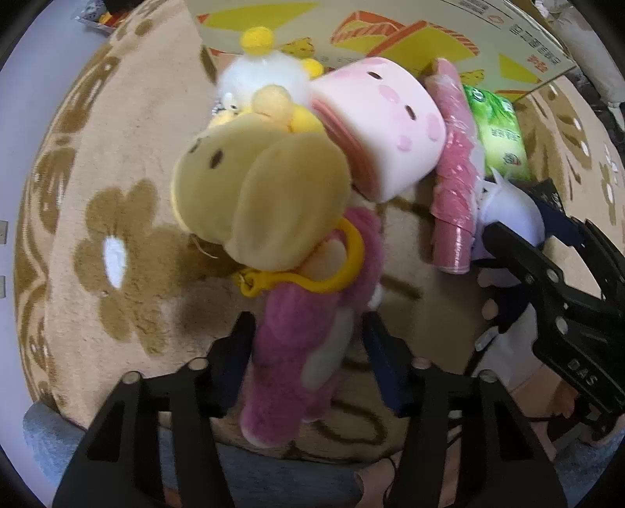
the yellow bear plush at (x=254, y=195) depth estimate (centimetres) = 6.2
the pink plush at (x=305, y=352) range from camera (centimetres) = 8.7
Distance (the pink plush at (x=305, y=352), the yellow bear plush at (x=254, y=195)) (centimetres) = 6.0
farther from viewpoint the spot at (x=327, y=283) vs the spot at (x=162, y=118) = spot at (x=162, y=118)
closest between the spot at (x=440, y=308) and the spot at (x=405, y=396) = spot at (x=405, y=396)
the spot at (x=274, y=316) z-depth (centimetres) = 8.2
